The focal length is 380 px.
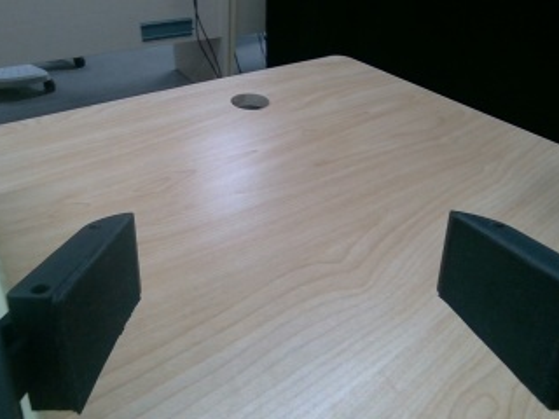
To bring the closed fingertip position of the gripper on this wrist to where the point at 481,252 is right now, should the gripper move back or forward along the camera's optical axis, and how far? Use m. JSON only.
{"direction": "back", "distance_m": 0.025}

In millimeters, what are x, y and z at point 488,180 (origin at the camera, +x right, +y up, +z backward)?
(203, 28, -387)

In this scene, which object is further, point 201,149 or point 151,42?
point 151,42

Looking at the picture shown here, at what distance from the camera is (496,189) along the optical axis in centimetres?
37.6

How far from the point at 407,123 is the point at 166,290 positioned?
360 millimetres

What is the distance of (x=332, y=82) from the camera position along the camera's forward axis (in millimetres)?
554

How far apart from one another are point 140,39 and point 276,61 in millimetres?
540

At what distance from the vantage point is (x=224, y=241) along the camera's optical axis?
0.937ft

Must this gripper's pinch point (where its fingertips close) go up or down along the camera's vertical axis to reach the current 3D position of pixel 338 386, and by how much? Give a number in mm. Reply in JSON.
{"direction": "down", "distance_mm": 91}

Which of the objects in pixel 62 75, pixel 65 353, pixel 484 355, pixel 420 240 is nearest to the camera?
pixel 65 353

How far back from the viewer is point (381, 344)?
0.765ft

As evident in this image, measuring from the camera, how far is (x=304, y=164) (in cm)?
37.8

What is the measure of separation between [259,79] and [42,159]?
0.31 m

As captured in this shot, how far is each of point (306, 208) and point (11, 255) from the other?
22.8 cm

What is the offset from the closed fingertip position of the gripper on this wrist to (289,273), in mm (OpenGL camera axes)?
(5, -38, -155)

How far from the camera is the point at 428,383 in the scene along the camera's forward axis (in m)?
0.22

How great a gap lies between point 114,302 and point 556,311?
0.08 meters

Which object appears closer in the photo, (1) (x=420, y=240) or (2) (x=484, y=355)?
(2) (x=484, y=355)

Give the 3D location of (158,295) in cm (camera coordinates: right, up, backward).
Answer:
(-7.9, -5.7, -24.1)

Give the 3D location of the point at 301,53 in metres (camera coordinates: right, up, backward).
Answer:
(0.084, 0.623, -1.514)

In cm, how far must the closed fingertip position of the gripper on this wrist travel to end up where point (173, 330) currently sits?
14.4

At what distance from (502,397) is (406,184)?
19.8cm

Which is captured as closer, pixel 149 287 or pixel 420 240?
pixel 149 287

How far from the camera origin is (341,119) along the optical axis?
18.21 inches

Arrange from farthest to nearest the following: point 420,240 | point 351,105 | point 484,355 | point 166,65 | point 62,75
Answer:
1. point 166,65
2. point 62,75
3. point 351,105
4. point 420,240
5. point 484,355

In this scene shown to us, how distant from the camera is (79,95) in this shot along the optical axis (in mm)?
1707

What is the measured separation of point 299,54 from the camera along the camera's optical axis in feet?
4.98
